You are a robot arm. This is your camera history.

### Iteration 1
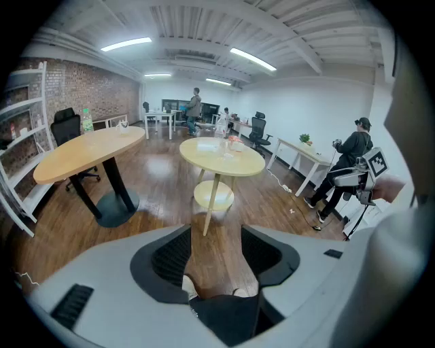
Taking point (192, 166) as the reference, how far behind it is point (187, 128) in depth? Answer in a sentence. Behind point (192, 166), at a greater camera distance, sits point (187, 128), by 2.60 meters.
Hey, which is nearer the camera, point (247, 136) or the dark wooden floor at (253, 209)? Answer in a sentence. When point (247, 136) and the dark wooden floor at (253, 209) are compared by distance to the camera, the closer is the dark wooden floor at (253, 209).
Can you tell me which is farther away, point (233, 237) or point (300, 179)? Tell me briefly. For point (233, 237) versus point (300, 179), the deeper object is point (300, 179).
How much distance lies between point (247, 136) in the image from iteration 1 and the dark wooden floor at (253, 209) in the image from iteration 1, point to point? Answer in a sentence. The direct distance between point (247, 136) in the image from iteration 1 and the dark wooden floor at (253, 209) in the image from iteration 1 works out to 4.14 meters.

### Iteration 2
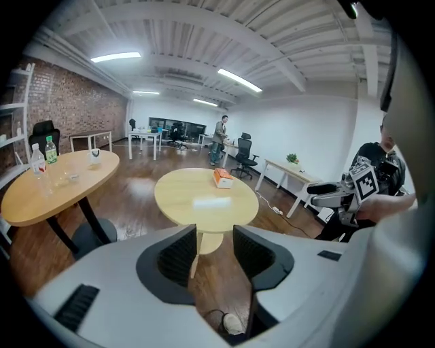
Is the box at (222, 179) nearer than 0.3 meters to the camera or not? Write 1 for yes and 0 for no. 0
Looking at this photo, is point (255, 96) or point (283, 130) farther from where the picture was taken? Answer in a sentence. Looking at point (255, 96) and point (283, 130), the one further back is point (255, 96).
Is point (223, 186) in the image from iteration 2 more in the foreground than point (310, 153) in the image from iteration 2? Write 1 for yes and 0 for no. 1

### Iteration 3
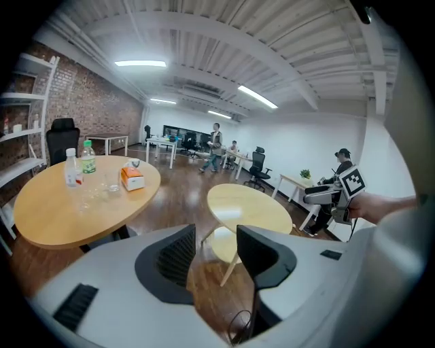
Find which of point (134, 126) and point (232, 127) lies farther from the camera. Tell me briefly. For point (134, 126) versus point (232, 127), the deeper object is point (232, 127).
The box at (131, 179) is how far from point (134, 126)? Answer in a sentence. Measured point to point, point (134, 126) and the box at (131, 179) are 5.93 meters apart.
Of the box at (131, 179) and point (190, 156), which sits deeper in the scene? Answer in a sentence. Between the box at (131, 179) and point (190, 156), the more distant from the lens is point (190, 156).
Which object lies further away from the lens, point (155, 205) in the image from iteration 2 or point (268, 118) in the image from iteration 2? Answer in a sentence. Of the two, point (155, 205) in the image from iteration 2 and point (268, 118) in the image from iteration 2, the farther is point (268, 118) in the image from iteration 2.
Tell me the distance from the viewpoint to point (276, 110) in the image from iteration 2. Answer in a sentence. From where the picture was taken, point (276, 110) in the image from iteration 2 is about 2.60 meters away.
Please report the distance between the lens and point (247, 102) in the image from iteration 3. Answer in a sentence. In camera coordinates, point (247, 102) in the image from iteration 3 has a depth of 3.75 meters.
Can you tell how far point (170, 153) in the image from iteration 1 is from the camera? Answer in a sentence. The z-distance from the camera to point (170, 153) in the image from iteration 1 is 2.10 meters.
